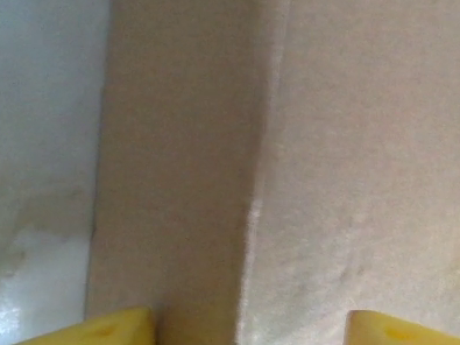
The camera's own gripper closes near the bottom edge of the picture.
Input: how far do I still have to push forward to be even with the box near (331, 50)
Answer in centimeters. Answer in JSON.
Output: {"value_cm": 2.6}
Input: Looking at the image, is the box near (331, 50) situated on the gripper's left or right? Answer in JSON.
Output: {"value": "right"}
